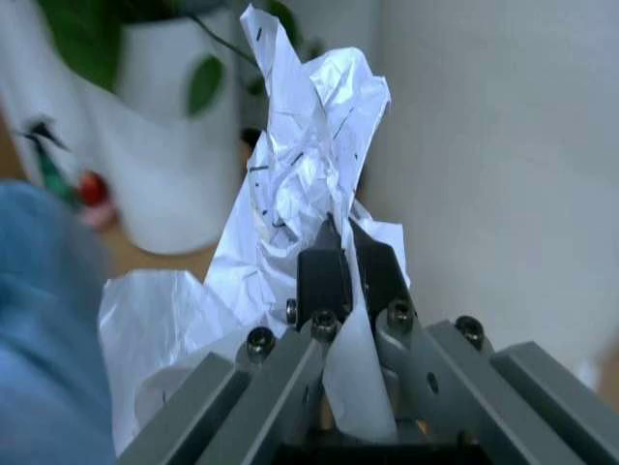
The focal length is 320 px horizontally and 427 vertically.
Of point column 139, row 84 and point column 472, row 75, the one sitting further away is point column 139, row 84.
The z-distance from the camera to point column 538, row 95 is twenty-five centimetres.
Between point column 148, row 201 and point column 496, row 254, the nearer to the camera turns out to be point column 496, row 254.
From the viewpoint of this photo, point column 177, row 86 is sixty-four centimetres away.
Point column 196, row 225 sits eighty centimetres from the camera.
